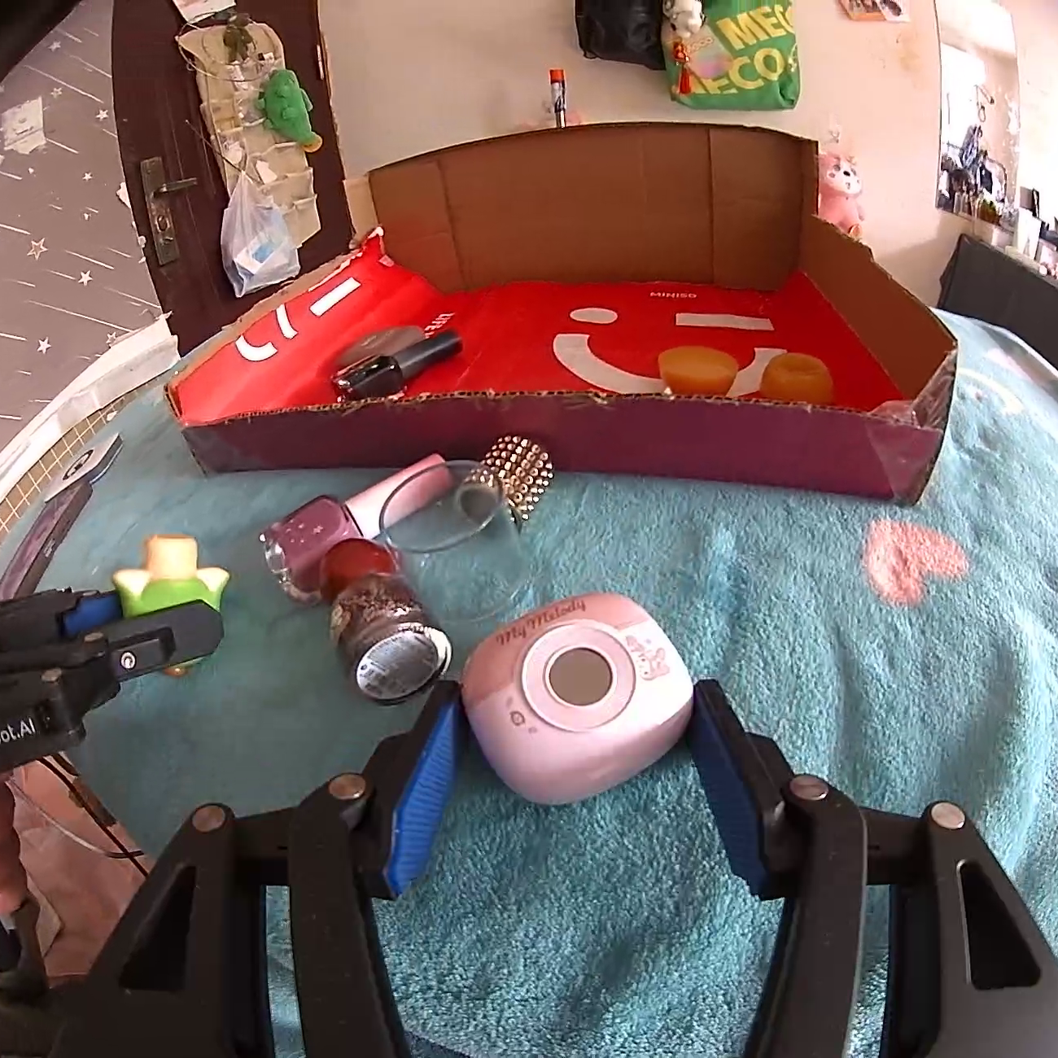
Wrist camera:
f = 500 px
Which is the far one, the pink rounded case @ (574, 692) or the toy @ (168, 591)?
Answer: the toy
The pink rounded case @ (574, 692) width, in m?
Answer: approximately 0.048 m
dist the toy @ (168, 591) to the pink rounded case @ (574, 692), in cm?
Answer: approximately 13.7 cm
